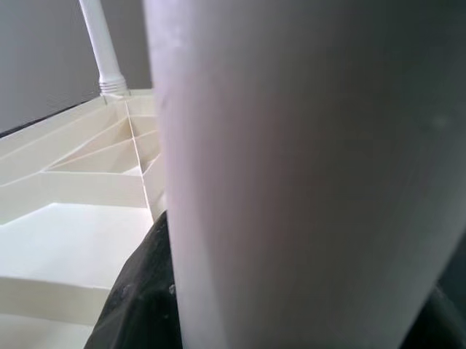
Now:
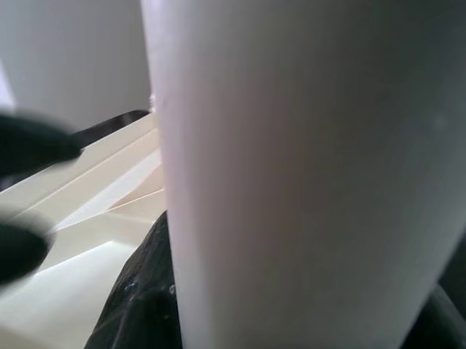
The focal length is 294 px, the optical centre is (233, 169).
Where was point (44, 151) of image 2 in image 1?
out of view
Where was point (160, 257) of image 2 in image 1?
on the gripper
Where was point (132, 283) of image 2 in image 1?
on the gripper
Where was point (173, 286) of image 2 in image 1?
on the gripper
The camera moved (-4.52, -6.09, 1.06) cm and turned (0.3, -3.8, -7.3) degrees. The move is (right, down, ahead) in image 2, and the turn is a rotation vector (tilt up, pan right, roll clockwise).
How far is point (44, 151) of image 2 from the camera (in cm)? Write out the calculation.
Same point in image 1: out of view, so can't triangulate
Estimated depth ≈ 12.3 cm
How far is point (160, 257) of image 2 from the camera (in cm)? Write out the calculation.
Same point in image 1: it moves with the camera, so can't triangulate
Estimated depth ≈ 6.7 cm
